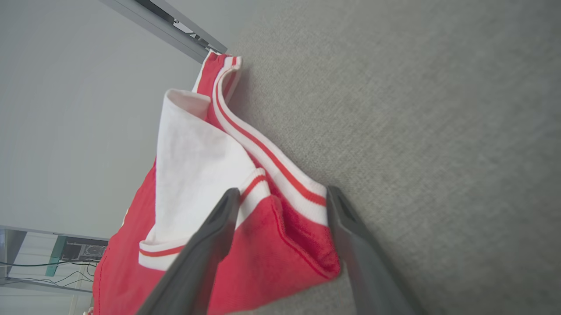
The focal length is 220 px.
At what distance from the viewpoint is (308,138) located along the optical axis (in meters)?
0.122

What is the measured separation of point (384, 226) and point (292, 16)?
7.05 inches

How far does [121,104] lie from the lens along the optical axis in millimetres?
571

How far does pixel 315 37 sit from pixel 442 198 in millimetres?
125

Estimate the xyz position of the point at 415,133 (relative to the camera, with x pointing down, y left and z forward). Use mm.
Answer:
(-9, -51, 81)

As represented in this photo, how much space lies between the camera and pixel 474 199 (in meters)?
0.063

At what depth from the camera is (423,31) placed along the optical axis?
0.090m

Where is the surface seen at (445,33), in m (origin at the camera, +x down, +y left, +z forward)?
(-0.049, -0.065, 0.083)

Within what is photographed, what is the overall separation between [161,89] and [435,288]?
0.660 m

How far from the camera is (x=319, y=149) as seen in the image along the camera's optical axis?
0.374ft

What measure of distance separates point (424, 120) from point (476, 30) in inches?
1.45

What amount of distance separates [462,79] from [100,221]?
1.141 meters

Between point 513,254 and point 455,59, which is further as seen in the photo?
point 455,59

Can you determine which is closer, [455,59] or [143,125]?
[455,59]

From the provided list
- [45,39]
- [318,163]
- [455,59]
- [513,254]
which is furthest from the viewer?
[45,39]

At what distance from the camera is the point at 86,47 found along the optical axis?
1.526 ft

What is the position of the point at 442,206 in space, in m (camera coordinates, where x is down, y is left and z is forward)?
(0.016, -0.052, 0.069)

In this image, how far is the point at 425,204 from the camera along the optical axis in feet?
0.236

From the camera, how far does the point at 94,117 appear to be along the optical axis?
1.877 ft

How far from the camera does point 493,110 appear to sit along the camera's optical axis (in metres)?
0.065

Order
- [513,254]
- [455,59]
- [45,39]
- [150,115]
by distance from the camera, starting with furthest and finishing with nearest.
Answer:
[150,115]
[45,39]
[455,59]
[513,254]

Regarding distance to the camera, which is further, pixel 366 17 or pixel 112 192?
pixel 112 192

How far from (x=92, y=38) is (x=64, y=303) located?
7.469 feet
